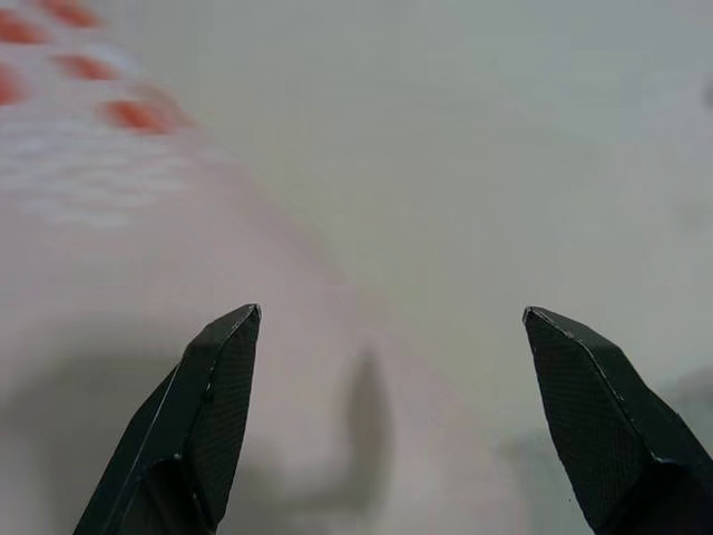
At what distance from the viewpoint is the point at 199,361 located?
82 millimetres

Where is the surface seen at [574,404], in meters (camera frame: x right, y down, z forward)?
(0.043, 0.027, 0.088)

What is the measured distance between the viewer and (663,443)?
6.7cm

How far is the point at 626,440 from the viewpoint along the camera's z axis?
0.071 metres

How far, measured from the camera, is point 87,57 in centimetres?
21.3

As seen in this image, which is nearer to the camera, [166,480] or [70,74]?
[166,480]

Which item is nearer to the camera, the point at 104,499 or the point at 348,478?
the point at 104,499

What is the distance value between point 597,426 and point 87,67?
0.784 ft

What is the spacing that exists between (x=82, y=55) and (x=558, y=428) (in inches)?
9.66

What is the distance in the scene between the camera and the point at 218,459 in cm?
8.0

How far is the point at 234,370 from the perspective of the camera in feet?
0.297

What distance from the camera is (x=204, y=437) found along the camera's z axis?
0.244ft

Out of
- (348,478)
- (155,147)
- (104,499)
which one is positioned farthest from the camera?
(155,147)

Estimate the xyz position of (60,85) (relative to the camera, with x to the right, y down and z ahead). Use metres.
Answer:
(-0.122, -0.074, 0.187)

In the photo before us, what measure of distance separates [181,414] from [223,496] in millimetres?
22

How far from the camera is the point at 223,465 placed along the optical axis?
0.272ft

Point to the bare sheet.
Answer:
[468, 167]

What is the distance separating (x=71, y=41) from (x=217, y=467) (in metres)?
0.225
